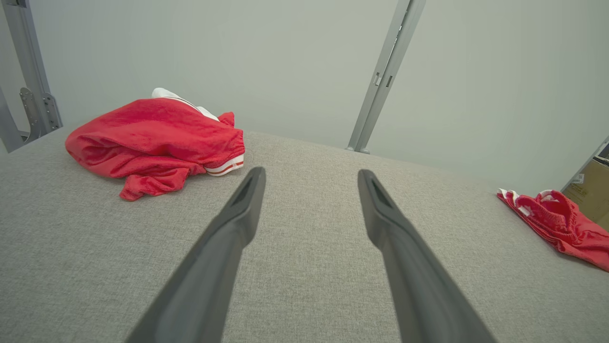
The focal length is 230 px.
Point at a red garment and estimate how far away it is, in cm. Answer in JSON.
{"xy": [153, 142], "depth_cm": 25.8}
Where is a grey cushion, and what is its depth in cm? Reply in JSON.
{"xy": [93, 248], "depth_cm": 19.4}
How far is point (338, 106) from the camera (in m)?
0.725
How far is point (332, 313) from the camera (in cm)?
19.7
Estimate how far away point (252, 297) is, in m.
0.193
